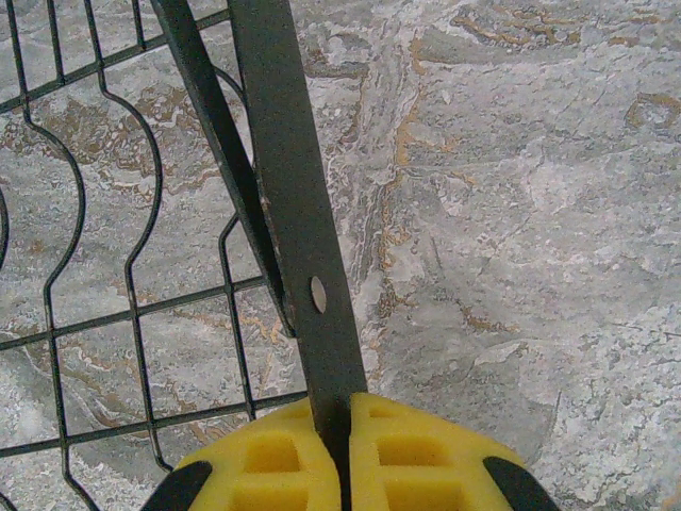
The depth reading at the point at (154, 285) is 6.4 inches.
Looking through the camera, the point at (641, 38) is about 5.0 inches away.
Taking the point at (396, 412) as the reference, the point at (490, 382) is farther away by 2.0 inches.
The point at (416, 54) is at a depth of 5.7 inches.
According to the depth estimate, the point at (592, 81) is 5.1 inches from the camera.
